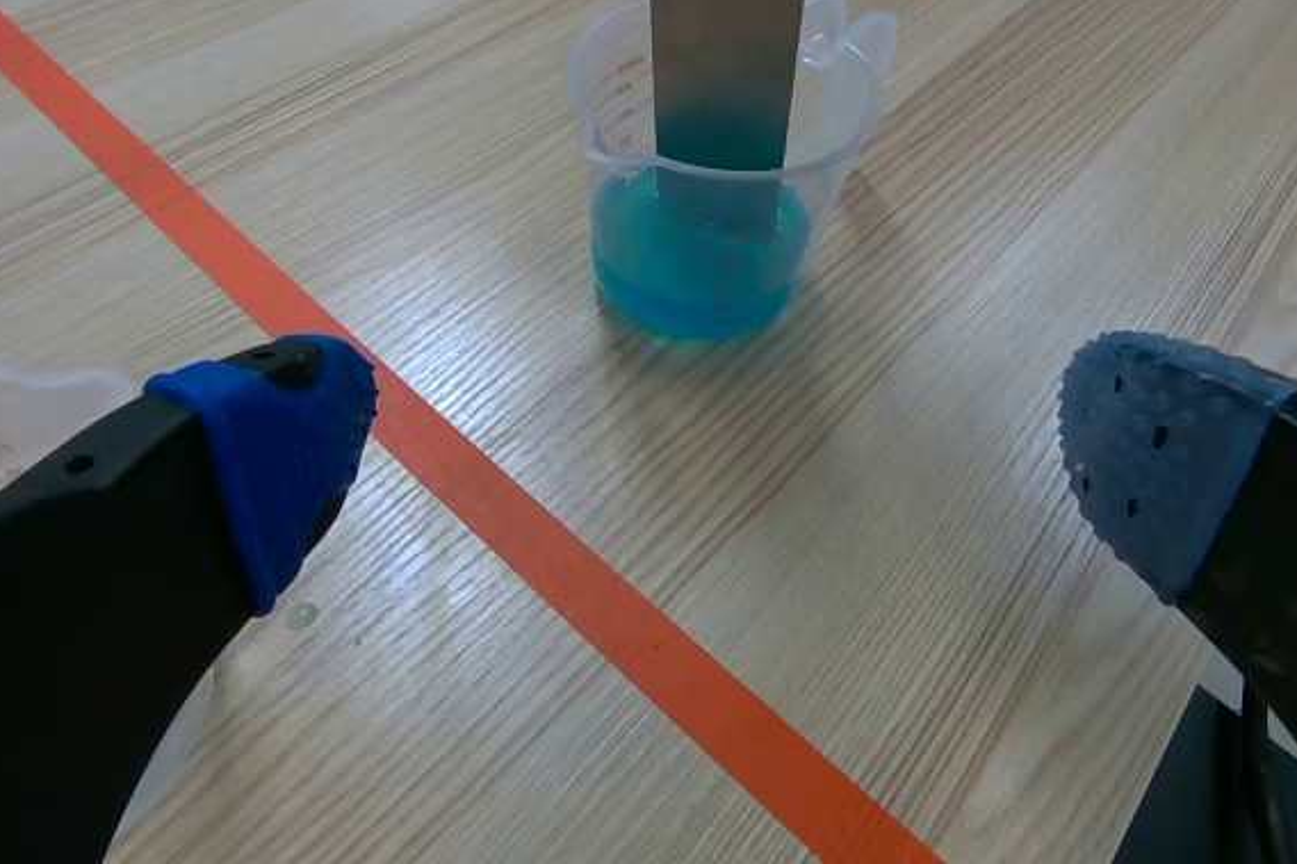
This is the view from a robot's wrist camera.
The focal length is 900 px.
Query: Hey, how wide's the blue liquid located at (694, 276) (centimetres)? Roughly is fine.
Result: 7 cm
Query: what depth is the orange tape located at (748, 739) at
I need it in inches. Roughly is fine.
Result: 9 in
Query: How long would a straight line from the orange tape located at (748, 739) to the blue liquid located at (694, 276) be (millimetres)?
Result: 135 mm
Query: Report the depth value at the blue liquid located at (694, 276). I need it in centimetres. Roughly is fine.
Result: 28 cm
